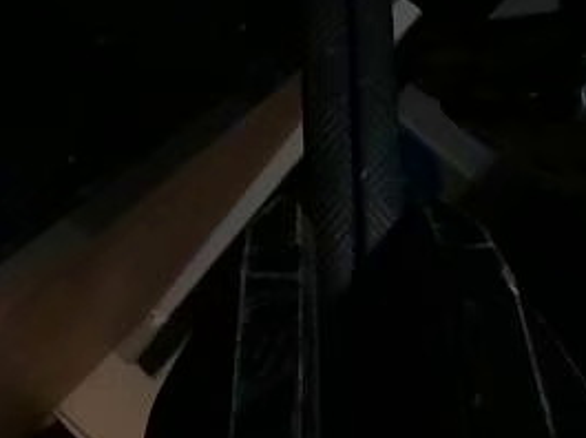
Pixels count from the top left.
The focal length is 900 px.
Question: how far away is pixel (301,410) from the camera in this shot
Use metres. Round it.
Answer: ~0.07 meters

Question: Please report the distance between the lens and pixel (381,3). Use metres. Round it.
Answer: ~0.10 meters

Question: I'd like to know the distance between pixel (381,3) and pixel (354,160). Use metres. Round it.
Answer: ~0.02 meters

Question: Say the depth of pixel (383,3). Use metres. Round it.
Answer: ~0.10 meters

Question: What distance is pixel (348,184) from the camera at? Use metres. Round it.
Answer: ~0.10 meters

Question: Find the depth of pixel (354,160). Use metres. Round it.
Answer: ~0.10 meters

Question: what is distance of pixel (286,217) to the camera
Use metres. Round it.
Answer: ~0.10 meters

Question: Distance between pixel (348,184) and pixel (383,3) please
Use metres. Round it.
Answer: ~0.02 meters

